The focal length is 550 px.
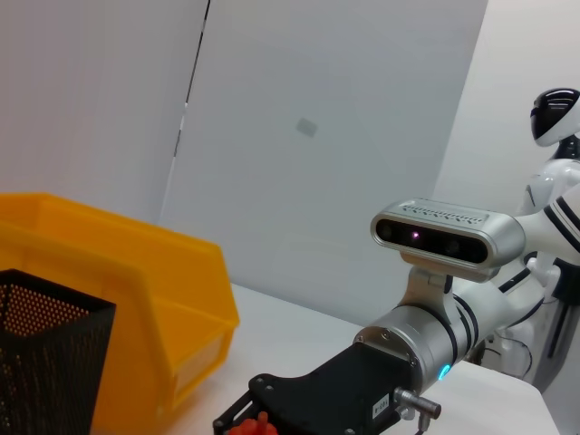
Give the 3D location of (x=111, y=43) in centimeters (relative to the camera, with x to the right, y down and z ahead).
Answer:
(-20.1, -20.6, 65.3)

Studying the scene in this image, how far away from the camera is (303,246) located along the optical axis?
0.823 metres

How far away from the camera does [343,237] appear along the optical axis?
2.661 ft

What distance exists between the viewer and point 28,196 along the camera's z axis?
0.491 meters

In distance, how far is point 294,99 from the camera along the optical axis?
816mm

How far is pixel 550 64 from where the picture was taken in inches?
88.21

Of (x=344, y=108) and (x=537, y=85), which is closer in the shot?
(x=344, y=108)

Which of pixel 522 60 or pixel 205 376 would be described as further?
pixel 522 60

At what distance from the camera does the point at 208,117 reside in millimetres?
843

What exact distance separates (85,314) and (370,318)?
1.839 feet

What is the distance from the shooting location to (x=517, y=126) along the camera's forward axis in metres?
2.275

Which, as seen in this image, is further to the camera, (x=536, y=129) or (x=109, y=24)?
(x=536, y=129)

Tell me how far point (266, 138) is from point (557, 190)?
127.2 centimetres

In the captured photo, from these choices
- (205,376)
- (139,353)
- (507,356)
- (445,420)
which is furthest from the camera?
(507,356)

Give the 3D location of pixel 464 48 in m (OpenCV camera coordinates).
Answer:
(0.249, -0.237, 0.768)

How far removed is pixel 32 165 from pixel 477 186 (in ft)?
6.694

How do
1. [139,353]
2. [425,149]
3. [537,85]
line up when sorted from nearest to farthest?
1. [139,353]
2. [425,149]
3. [537,85]

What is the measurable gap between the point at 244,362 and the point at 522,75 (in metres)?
2.112

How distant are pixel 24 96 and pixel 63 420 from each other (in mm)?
377

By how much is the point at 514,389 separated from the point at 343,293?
0.254 metres

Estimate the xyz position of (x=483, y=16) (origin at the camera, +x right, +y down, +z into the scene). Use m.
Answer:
(0.273, -0.278, 0.763)

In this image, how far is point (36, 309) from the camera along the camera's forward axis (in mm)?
317

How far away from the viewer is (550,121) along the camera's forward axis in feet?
6.238
